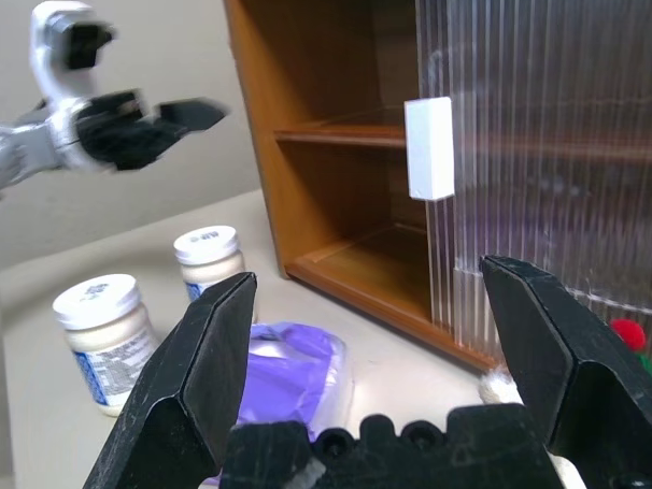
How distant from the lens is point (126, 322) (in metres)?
0.29

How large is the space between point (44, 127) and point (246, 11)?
20.7 cm

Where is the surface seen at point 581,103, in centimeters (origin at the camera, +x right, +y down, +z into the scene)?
(12.1, -6.7, 20.2)

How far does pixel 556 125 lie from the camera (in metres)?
0.21

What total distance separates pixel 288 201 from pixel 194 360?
377mm

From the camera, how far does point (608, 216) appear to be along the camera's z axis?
0.21m

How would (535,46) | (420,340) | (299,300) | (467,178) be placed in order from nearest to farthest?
1. (535,46)
2. (467,178)
3. (420,340)
4. (299,300)

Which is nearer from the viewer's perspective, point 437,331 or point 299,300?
point 437,331

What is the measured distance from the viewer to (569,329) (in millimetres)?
73

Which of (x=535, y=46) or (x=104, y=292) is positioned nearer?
(x=535, y=46)

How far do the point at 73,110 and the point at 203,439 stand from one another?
0.37 metres

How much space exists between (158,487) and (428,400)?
23.9cm

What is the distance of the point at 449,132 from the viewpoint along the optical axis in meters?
0.24

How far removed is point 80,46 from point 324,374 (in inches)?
13.05

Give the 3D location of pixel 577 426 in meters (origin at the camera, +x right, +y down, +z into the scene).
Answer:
(0.042, 0.030, 0.071)

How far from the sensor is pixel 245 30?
14.79 inches

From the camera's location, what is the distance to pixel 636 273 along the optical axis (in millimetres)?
202

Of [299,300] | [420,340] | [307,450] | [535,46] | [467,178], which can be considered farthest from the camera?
[299,300]

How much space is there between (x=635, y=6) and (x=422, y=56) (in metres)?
0.10

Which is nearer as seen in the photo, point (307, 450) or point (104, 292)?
point (307, 450)

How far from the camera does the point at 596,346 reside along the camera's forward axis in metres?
0.07

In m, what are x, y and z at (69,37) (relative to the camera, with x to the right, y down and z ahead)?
(-0.206, -0.167, 0.333)

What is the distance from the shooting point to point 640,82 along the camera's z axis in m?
0.18
